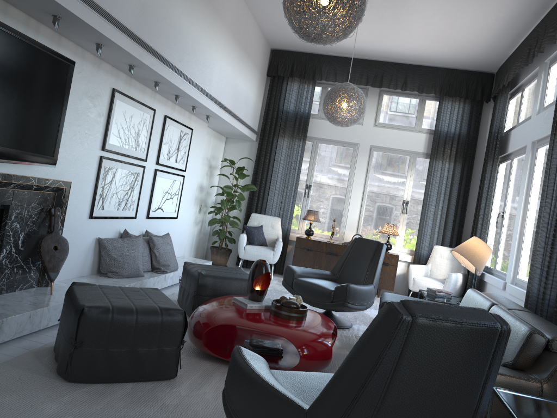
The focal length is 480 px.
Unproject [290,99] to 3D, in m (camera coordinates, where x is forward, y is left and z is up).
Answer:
(7.17, -0.18, 1.34)

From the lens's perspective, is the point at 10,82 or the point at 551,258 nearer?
the point at 10,82

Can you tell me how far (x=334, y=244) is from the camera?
6556 mm

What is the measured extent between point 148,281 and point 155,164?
1.27 meters

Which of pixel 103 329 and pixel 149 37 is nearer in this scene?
pixel 103 329

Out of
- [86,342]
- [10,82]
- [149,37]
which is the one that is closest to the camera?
[86,342]

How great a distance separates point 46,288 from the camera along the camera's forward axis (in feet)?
11.1

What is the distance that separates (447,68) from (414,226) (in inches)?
89.0

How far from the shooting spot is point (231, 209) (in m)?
7.00

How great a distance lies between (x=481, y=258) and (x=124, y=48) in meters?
3.34

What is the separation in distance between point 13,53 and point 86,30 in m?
0.50

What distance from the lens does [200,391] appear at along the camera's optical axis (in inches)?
96.7

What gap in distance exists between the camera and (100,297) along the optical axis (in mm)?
2532

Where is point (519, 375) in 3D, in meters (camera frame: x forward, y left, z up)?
(2.18, -1.09, -0.84)

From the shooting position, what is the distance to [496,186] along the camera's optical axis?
246 inches

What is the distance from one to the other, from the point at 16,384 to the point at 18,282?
116 cm

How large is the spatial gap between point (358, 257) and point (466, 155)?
2872 mm

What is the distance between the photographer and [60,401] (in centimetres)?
210

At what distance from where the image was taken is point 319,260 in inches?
259

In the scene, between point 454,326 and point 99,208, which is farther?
point 99,208

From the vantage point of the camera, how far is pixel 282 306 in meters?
3.05

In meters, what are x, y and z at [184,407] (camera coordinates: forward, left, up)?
(2.25, 0.44, -1.02)

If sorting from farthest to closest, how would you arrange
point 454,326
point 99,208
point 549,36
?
point 549,36 > point 99,208 > point 454,326
